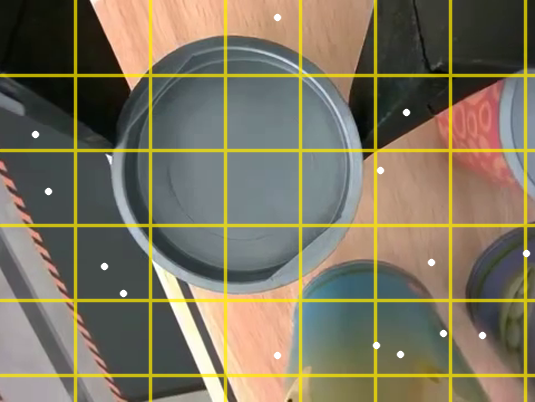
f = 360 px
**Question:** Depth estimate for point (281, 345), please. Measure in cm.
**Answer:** 18.4cm.

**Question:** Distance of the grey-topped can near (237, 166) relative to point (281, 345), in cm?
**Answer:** 11.8cm.

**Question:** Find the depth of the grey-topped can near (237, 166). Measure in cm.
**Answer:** 10.0cm.

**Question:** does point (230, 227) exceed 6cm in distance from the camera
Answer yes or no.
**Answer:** Yes.

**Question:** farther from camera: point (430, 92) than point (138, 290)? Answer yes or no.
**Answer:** No.

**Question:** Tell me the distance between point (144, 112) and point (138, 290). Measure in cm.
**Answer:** 121.2cm.

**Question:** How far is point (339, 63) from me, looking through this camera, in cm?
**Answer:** 14.7cm.

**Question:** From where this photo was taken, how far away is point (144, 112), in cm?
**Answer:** 9.5cm.

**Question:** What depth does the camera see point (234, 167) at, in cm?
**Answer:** 10.0cm.

